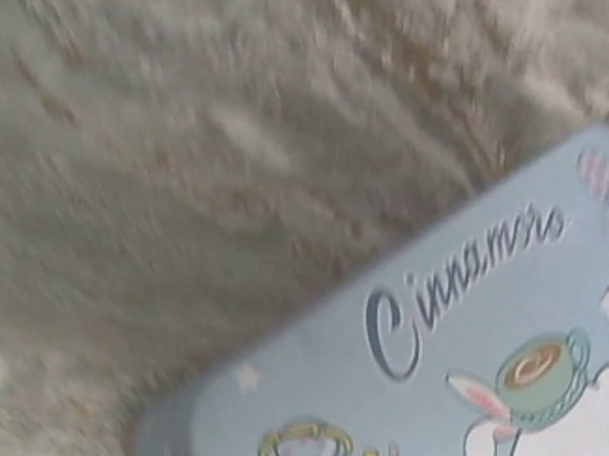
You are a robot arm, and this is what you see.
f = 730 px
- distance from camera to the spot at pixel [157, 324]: 23 cm.
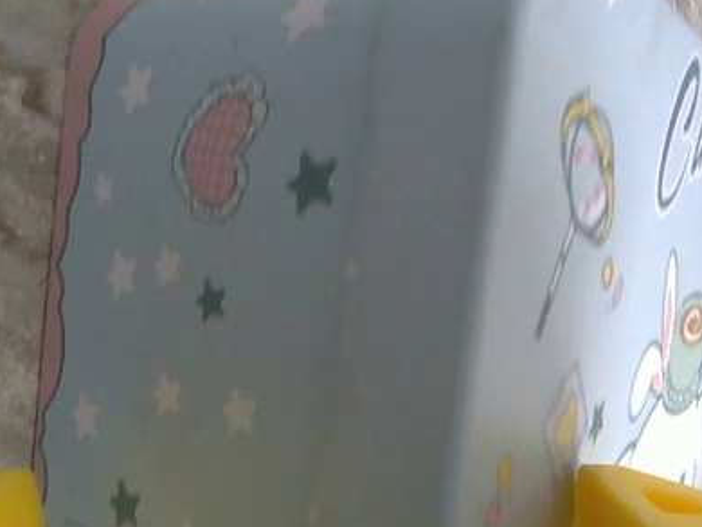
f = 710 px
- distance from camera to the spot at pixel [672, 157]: 10 cm.
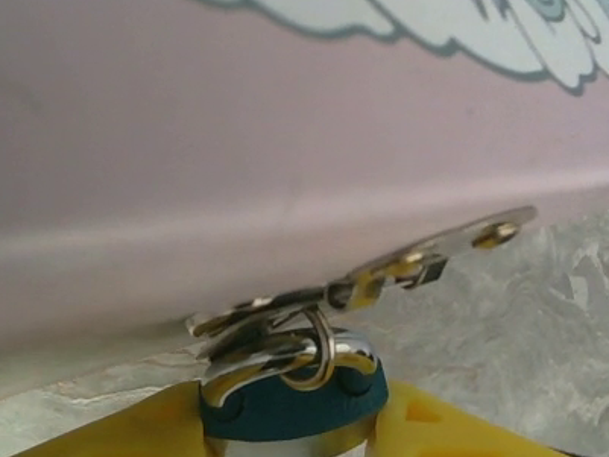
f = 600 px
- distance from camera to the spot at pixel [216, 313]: 7 cm.
